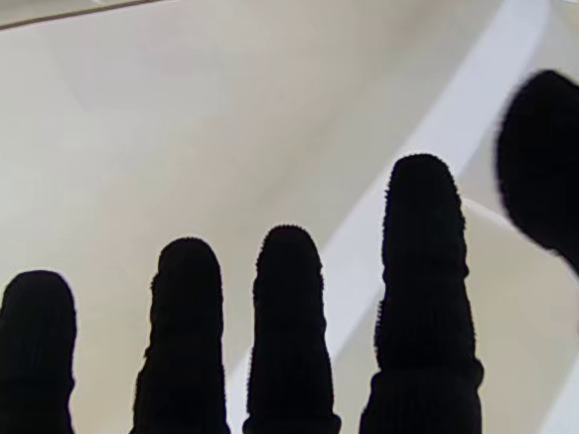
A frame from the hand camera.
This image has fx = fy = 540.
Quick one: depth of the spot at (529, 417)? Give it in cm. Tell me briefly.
The distance between the lens and the spot at (529, 417) is 44.3 cm.

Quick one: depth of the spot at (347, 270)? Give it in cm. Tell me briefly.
The distance between the lens and the spot at (347, 270) is 40.0 cm.

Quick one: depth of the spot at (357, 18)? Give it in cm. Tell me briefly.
The distance between the lens and the spot at (357, 18) is 41.6 cm.

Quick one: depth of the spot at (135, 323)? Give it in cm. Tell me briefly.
The distance between the lens and the spot at (135, 323) is 35.5 cm.

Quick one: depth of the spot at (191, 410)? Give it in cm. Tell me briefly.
The distance between the lens and the spot at (191, 410) is 12.7 cm.

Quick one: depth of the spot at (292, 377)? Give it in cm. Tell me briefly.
The distance between the lens and the spot at (292, 377) is 13.2 cm.

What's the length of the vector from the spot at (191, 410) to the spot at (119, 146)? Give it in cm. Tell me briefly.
The 3D distance between the spot at (191, 410) and the spot at (119, 146) comes to 26.3 cm.

